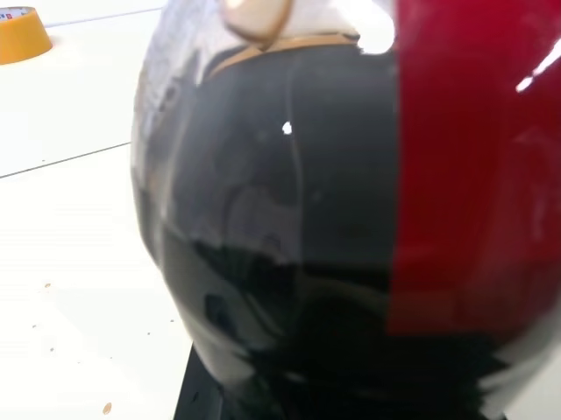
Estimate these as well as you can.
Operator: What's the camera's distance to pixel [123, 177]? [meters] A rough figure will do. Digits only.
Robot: 0.21
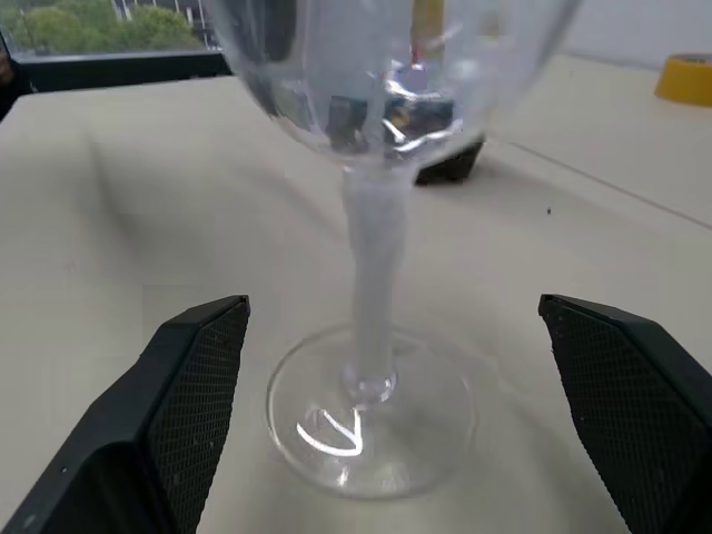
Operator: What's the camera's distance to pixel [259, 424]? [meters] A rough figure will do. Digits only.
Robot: 0.14
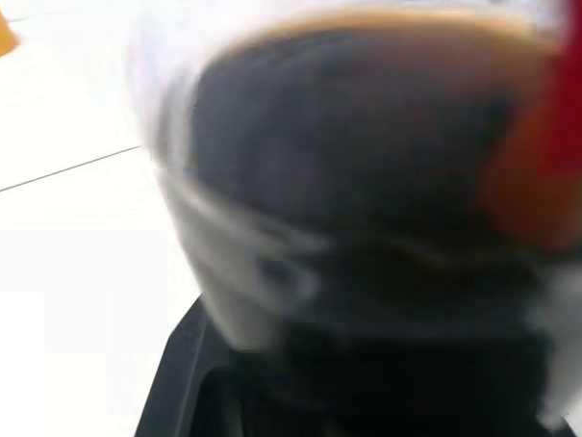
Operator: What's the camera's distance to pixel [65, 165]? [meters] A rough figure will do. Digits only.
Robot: 0.23
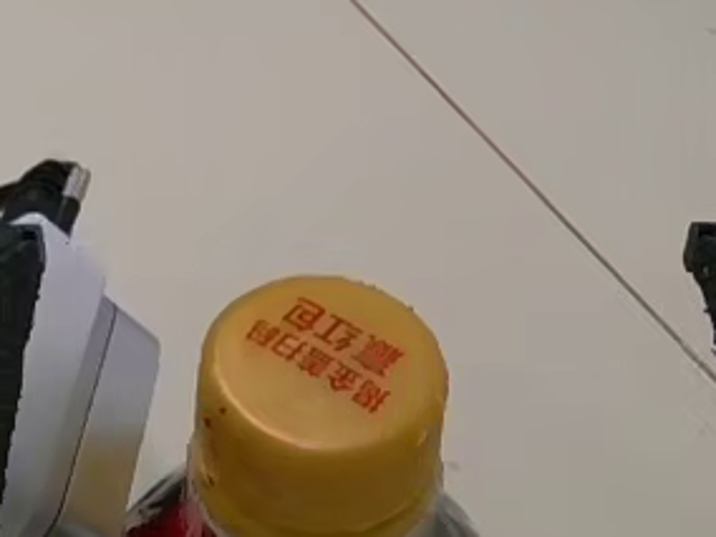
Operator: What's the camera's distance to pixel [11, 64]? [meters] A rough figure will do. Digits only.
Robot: 0.44
